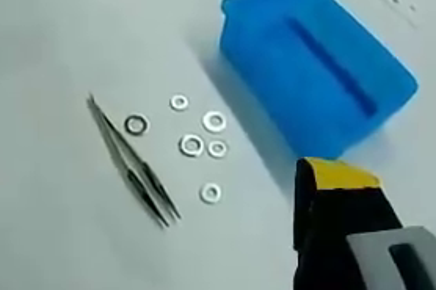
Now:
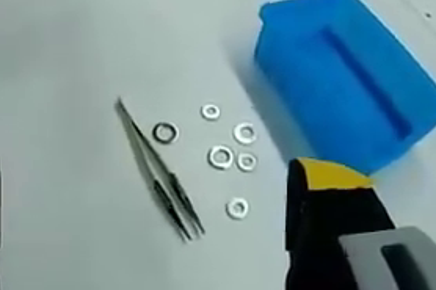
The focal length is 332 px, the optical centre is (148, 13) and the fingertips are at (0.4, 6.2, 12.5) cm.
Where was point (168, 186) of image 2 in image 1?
[142, 175]
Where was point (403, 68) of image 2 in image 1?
[369, 52]
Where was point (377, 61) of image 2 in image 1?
[342, 47]
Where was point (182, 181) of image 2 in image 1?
[156, 169]
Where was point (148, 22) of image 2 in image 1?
[115, 20]
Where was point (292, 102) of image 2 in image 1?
[259, 90]
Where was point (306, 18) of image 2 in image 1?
[269, 8]
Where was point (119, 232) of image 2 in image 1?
[98, 222]
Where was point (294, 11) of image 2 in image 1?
[256, 3]
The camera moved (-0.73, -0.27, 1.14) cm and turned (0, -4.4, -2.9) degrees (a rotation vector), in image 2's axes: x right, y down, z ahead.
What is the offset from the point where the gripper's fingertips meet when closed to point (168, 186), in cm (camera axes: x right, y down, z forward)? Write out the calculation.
In image 1: (142, 175)
Lens distortion: too large to triangulate
Depth ≈ 20.0 cm
Right of the camera ≈ 1.3 cm
Down from the camera ≈ 11.5 cm
Offset = (right, down, depth) - fingertips = (1.3, 11.5, 20.0) - (0.4, 6.2, 12.5) = (0.9, 5.3, 7.5) cm
Between the fingers? no
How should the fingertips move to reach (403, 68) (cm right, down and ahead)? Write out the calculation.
In image 1: (369, 52)
Lens distortion: too large to triangulate
Depth ≈ 23.2 cm
Right of the camera ≈ 23.2 cm
Down from the camera ≈ 4.9 cm
Offset = (right, down, depth) - fingertips = (23.2, 4.9, 23.2) - (0.4, 6.2, 12.5) = (22.8, -1.3, 10.7) cm
Between the fingers? no
